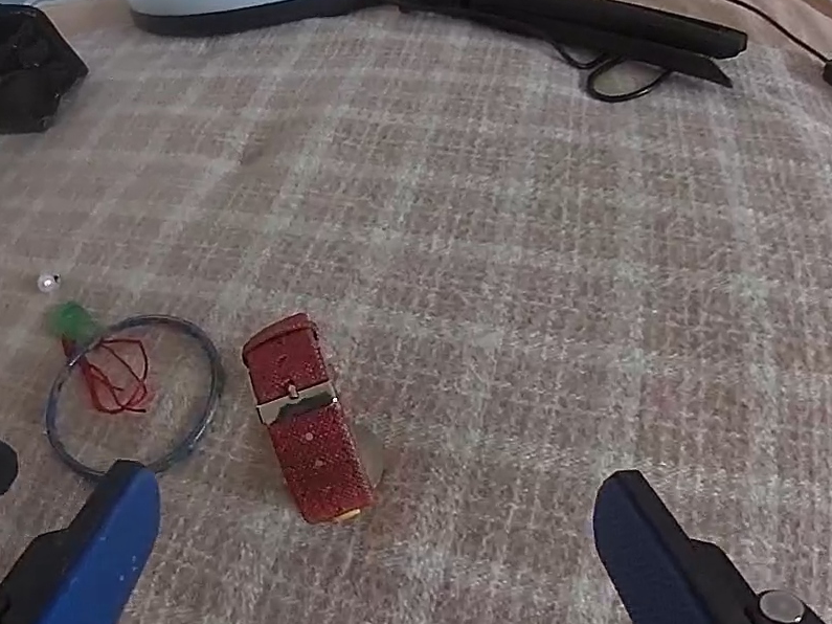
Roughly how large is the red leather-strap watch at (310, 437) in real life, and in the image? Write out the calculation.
Actual size ≈ 5.3 cm
Edge pixels: (271, 325), (340, 520)
Size in pixels = √((340 - 271)² + (520 - 325)²) = 207 px
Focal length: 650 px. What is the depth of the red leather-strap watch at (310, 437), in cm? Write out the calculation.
Distance from the camera = focal length · actual size / size in pixels = 650 · 5.3 / 207 = 16.6 cm
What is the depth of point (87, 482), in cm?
20.3
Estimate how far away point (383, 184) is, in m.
0.282
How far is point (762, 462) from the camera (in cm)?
17.0
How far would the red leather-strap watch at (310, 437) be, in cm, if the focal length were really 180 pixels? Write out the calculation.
Distance from the camera = focal length · actual size / size in pixels = 180 · 5.3 / 207 = 4.6 cm
